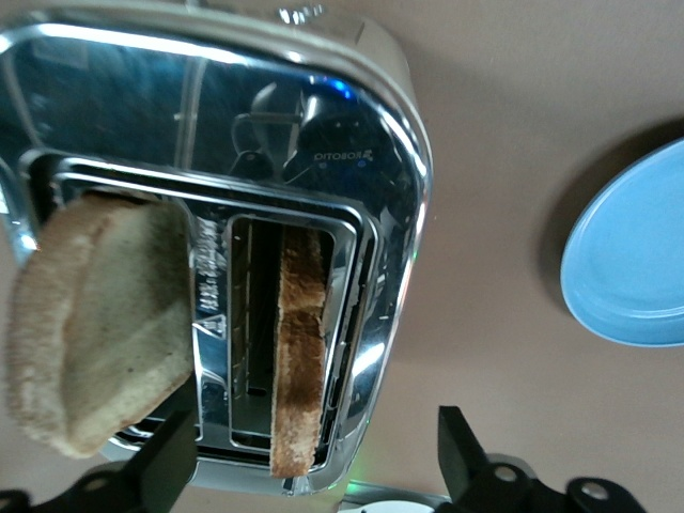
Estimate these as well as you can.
Q1. Find the offset of the toaster at (264, 117) from the fingertip point, expressed in the gripper frame. (Unit: centimeters) A rough figure will do. Answer in a sentence.
A1. The toaster at (264, 117) is 1cm left, 11cm up and 4cm back.

Q2. What is the forward (approach-axis) distance from the jaw tips to the blue plate at (623, 257), in centimeters? A rough figure will do. Answer in a sentence.
A2. That'd be 18cm.

Q3. Say whether the slice at (100, 346) is left of the gripper.
A3. yes

Q4. Operator question: is the blue plate at (623, 257) on the right of the gripper?
A4. yes

Q5. For this image, determine the depth of the slice at (100, 346). (Unit: centimeters) A rough figure will do. Answer in a sentence.
A5. The depth is 14cm.

